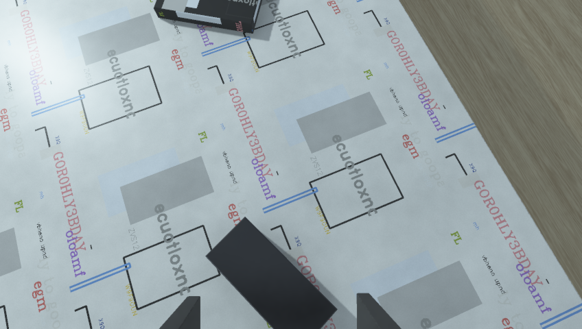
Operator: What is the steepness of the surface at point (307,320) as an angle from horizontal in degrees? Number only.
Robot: 0
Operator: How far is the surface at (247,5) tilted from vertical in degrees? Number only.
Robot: 90
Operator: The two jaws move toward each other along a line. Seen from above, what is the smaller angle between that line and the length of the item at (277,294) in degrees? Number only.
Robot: 45
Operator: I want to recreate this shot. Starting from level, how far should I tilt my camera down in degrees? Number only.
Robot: 73
